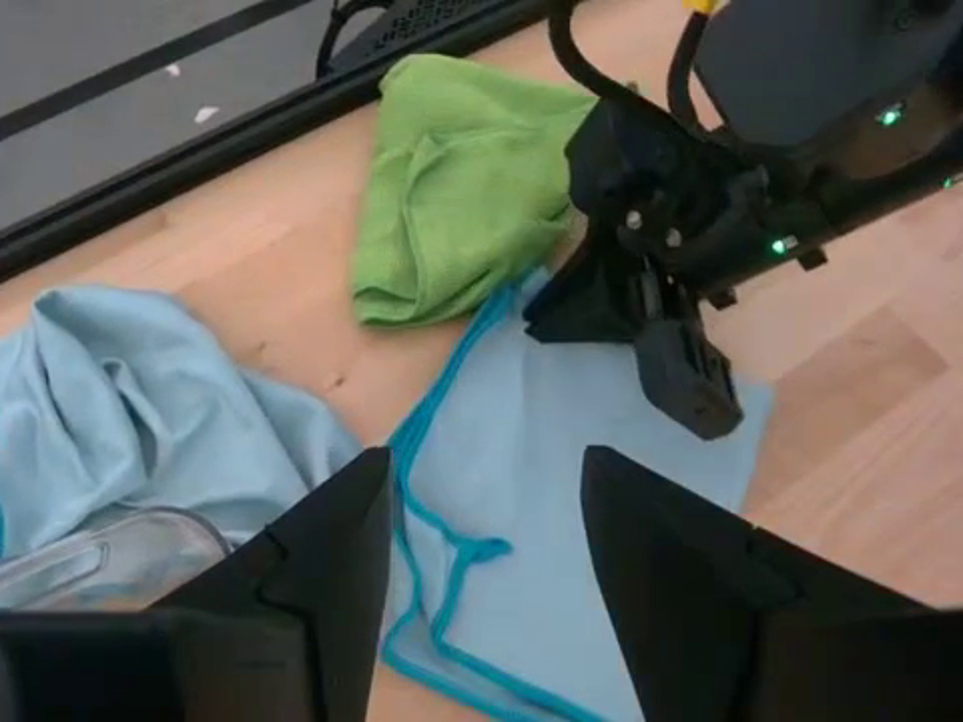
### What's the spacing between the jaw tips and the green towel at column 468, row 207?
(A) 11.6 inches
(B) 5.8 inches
(A)

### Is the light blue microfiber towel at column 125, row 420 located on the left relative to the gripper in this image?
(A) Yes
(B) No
(A)

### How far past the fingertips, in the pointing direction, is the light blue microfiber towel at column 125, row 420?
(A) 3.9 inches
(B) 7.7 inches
(B)

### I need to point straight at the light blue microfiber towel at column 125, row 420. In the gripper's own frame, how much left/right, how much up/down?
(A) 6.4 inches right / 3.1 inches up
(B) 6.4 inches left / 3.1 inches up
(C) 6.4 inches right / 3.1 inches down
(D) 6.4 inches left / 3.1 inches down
(D)

